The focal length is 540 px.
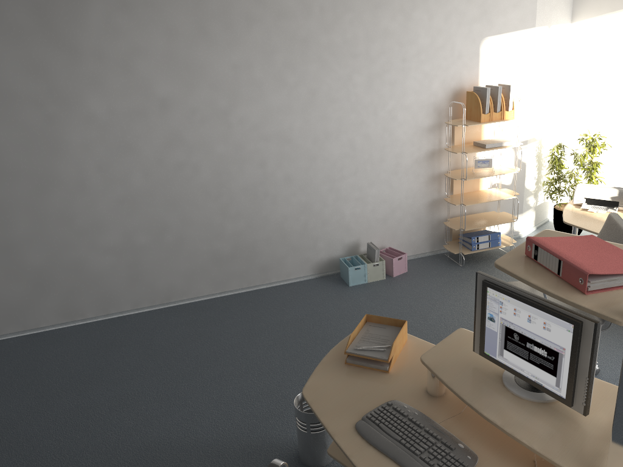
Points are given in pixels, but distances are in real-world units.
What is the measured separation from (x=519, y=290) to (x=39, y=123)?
12.3 feet

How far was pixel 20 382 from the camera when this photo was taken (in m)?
3.98

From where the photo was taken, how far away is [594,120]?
18.9ft

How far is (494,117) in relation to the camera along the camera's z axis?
491 cm

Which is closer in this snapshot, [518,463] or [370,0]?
[518,463]

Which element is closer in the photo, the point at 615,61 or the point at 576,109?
the point at 615,61

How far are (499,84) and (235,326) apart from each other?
3.27 m

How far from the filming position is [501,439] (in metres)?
2.10

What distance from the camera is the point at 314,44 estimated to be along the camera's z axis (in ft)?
15.1

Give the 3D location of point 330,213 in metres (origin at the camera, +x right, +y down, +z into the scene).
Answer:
(0.18, -0.19, 5.14)

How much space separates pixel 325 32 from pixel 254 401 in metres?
3.04

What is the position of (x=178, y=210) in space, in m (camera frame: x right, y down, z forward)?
(-1.16, -0.20, 4.71)

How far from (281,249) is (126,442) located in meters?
2.30

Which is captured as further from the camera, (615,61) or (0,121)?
(615,61)

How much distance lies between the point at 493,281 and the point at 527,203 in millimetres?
4083

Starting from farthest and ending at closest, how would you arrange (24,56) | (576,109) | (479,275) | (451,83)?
(576,109)
(451,83)
(24,56)
(479,275)

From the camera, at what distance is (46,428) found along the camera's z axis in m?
3.47

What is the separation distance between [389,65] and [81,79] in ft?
8.46

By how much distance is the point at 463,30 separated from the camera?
4.94m

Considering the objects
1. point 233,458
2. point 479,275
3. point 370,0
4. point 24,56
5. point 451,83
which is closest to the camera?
point 479,275

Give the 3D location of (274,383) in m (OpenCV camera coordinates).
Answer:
(-0.26, 1.04, 3.75)

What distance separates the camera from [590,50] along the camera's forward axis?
558cm

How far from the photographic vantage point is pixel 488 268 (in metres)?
5.20
